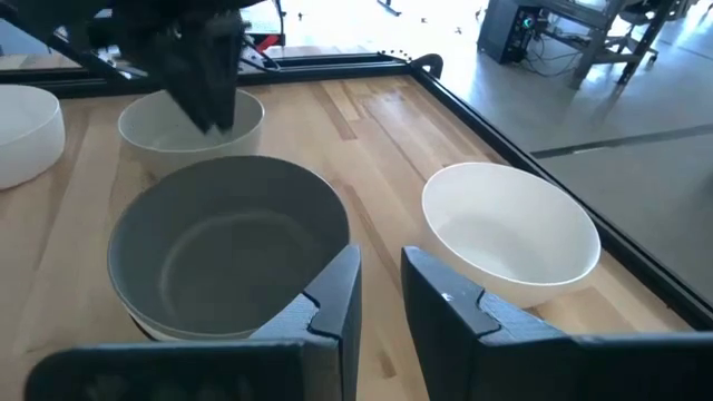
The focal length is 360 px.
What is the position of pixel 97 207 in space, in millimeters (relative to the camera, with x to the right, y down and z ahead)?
(-267, 8, 374)

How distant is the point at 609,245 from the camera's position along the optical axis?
382 mm

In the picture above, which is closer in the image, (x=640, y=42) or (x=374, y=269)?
(x=374, y=269)

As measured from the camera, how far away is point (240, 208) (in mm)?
316

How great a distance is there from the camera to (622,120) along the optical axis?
2614 millimetres

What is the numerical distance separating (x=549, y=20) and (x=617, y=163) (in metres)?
1.887

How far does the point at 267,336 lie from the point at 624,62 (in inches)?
169.35

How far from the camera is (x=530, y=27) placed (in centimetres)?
316.9

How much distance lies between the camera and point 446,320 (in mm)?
74

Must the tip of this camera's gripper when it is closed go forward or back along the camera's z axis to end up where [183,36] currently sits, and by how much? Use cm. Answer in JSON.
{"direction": "forward", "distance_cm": 12.5}

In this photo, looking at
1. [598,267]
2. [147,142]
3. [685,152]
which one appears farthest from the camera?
[685,152]

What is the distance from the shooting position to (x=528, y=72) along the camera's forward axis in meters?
3.191

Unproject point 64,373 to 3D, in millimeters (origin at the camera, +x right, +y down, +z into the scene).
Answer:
(-28, 17, 35)

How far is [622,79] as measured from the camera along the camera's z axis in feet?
10.507

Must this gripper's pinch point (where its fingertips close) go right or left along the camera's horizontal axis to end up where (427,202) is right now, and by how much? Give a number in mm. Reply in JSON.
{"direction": "right", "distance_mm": 59}

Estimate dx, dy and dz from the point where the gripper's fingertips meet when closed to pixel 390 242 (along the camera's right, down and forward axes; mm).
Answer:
(26, 24, 264)

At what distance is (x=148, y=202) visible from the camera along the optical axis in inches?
10.36

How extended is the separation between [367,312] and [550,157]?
2232mm

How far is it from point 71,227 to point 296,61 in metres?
0.473

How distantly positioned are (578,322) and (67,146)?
1.955 ft

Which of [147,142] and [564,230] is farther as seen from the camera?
[147,142]

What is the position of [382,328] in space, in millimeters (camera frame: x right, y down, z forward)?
(23, 105, 300)

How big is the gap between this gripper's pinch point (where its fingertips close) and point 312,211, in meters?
0.200

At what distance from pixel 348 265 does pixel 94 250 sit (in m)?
0.343

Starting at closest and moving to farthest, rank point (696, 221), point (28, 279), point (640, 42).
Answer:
point (28, 279)
point (696, 221)
point (640, 42)

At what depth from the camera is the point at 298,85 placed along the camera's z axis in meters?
0.646

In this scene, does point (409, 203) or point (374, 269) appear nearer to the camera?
point (374, 269)
